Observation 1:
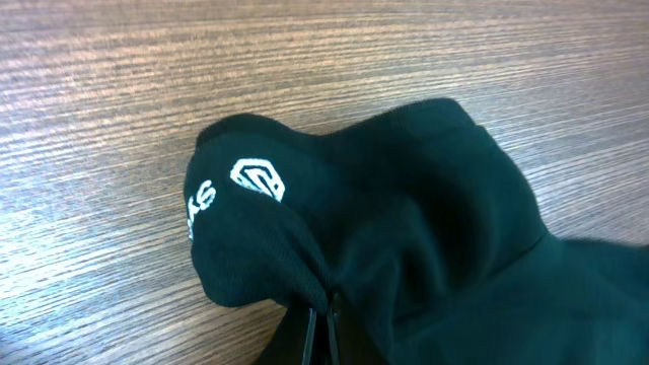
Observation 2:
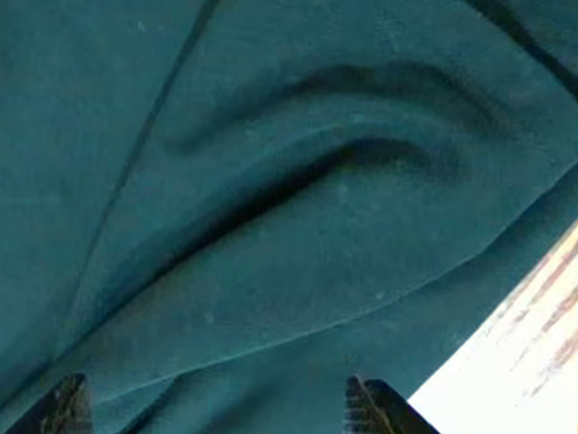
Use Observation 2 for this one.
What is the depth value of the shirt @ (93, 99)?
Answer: Roughly 239 mm
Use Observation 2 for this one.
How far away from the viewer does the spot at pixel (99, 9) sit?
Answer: Roughly 227 mm
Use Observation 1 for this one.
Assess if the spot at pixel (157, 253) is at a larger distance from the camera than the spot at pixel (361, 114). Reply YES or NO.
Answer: NO
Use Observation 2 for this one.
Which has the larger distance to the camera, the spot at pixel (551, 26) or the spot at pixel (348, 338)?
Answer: The spot at pixel (348, 338)
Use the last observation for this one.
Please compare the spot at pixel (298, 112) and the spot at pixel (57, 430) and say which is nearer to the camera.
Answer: The spot at pixel (57, 430)
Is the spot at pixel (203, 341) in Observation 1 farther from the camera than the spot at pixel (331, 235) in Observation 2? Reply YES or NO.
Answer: NO
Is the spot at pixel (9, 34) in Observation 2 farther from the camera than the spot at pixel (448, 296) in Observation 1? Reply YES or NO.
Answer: YES
